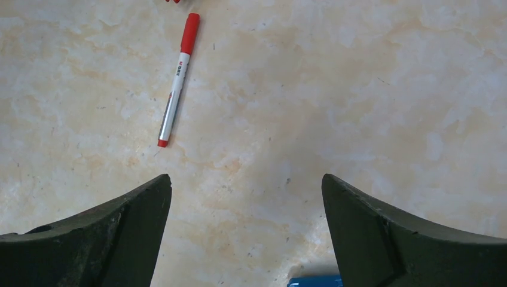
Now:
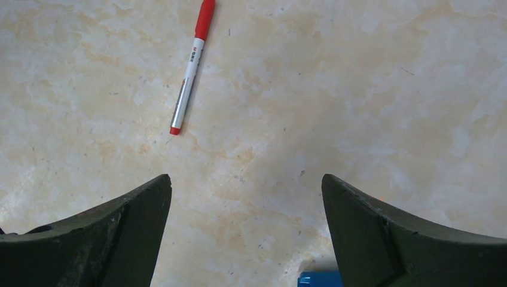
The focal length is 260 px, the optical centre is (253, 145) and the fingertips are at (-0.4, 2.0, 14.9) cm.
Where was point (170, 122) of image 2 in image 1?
[158, 134]
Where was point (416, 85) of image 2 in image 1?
[392, 94]
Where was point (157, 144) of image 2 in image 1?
[145, 156]
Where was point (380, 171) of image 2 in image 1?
[362, 177]
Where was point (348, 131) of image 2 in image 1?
[331, 139]
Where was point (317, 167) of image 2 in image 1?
[302, 175]
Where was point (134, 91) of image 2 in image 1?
[121, 105]
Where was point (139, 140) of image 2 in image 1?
[127, 153]
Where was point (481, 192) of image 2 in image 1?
[457, 193]
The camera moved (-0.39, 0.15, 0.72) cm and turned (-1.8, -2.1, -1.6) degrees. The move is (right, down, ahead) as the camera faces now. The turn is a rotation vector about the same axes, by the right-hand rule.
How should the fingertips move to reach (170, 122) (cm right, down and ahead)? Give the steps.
In image 1: (158, 134)
Lens distortion: small
Corrected for the turn = (158, 134) rotated by (1.8, 2.1, 1.6) degrees = (169, 124)
Disparity in y = 124 − 122 = 2 px, too small to triangulate
Depth by eye ≈ 27.4 cm
Right of the camera = (x − centre x) × depth ÷ focal length = (170 − 253) × 27.4 ÷ 260 = -8.7 cm
Down from the camera = (y − centre y) × depth ÷ focal length = (122 − 145) × 27.4 ÷ 260 = -2.4 cm
Offset = (right, down, depth) − fingertips = (-8.7, -2.4, 27.4) − (-0.4, 2.0, 14.9) = (-8.3, -4.4, 12.5) cm
If I closed now, would that point be between the fingertips? no
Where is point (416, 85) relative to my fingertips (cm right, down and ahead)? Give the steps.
In image 1: (392, 94)
Lens distortion: small
Corrected for the turn = (392, 94) rotated by (1.8, 2.1, 1.6) degrees = (407, 88)
Disparity in x = 407 − 416 = -9 px, too small to triangulate
Depth by eye ≈ 22.5 cm
Right of the camera ≈ 14.3 cm
Down from the camera ≈ -5.3 cm
Offset = (right, down, depth) − fingertips = (14.3, -5.3, 22.5) − (-0.4, 2.0, 14.9) = (14.7, -7.3, 7.6) cm
If I closed now, would that point be between the fingertips? no
